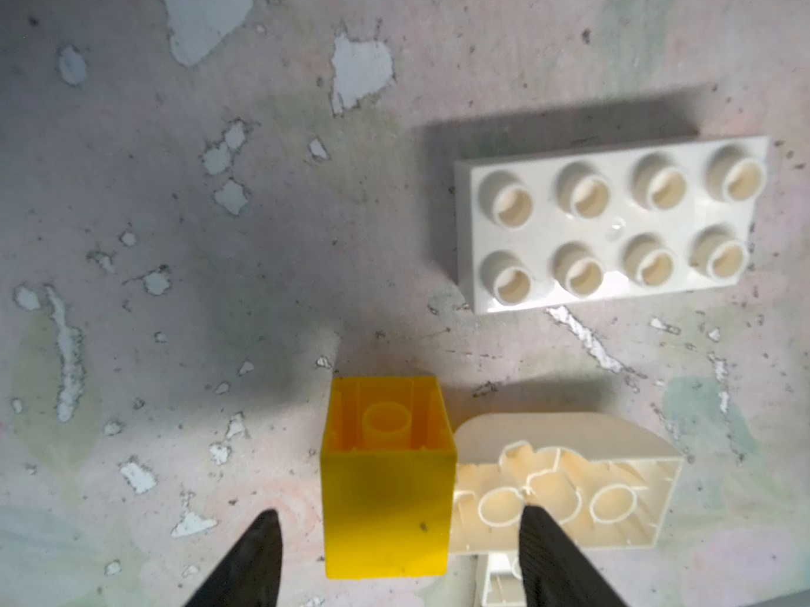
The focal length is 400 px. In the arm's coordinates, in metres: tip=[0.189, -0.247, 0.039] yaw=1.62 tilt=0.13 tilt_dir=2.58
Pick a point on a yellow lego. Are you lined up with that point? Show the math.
Yellow lego: pixel (388, 454)
Where the gripper would land: (398, 519)
Gap right in the picture ≈ -0.002 m
Gap up in the picture ≈ 0.017 m
Picture right, in the arm's axes = (cos(yaw), sin(yaw)) = (cos(1.62), sin(1.62)) = (-0.049, 0.999)
Picture up, in the arm's axes = (-sin(yaw), cos(yaw)) = (-0.999, -0.049)
Move = gap right * picture right + gap up * picture up = -0.002 * (-0.049, 0.999) + 0.017 * (-0.999, -0.049) = (-0.017, -0.003) m
New position = tip + move = (0.189, -0.247) + (-0.017, -0.003) = (0.172, -0.250) m
Length of the move = sqrt((-0.017)^2 + (-0.003)^2) = 0.017 m
Lined up (within 0.02 m)? 0.017 < 0.02, so yes
